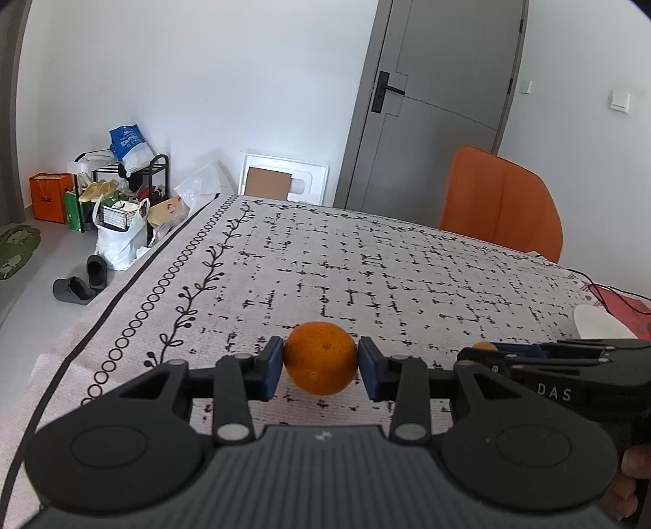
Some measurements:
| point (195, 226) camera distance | 336 millimeters. |
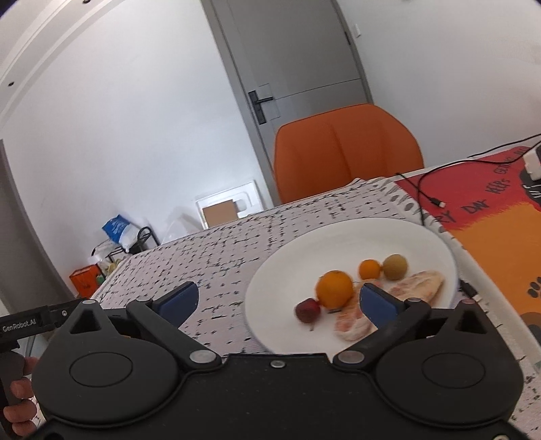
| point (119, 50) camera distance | 1292 millimeters. |
